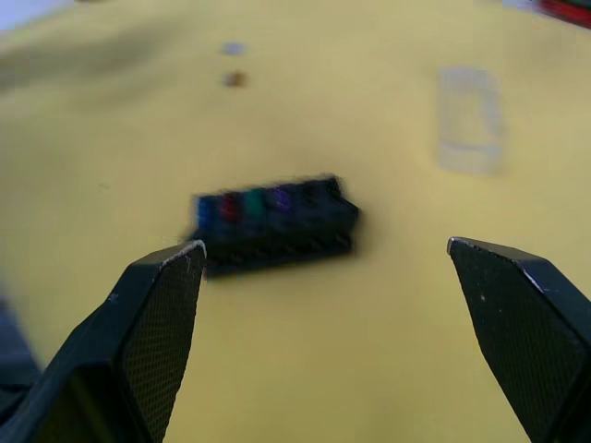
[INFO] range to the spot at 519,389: 0.071 meters
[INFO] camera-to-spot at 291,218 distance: 0.197 meters
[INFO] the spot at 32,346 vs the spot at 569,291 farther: The spot at 32,346
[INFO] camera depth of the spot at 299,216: 0.197 meters
